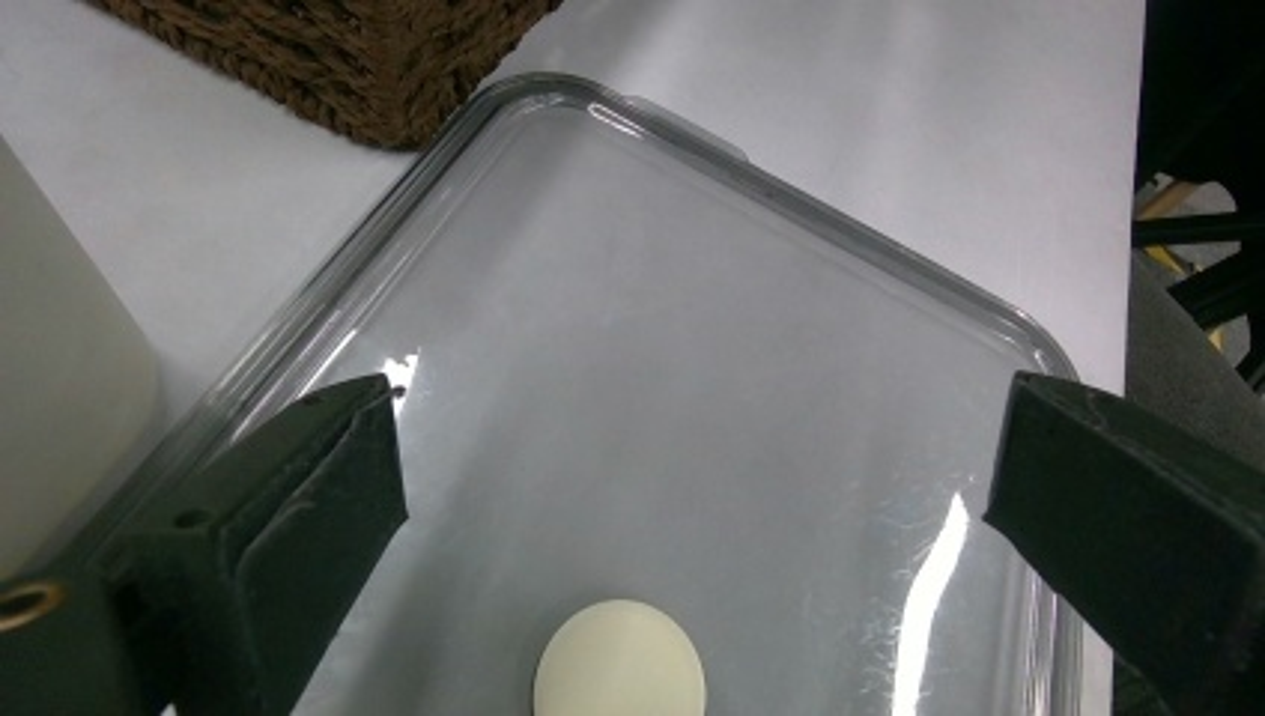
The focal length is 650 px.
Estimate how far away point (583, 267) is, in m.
0.174
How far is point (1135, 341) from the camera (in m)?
0.237
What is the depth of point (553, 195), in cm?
18.1
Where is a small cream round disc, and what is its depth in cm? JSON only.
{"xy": [622, 666], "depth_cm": 13.0}
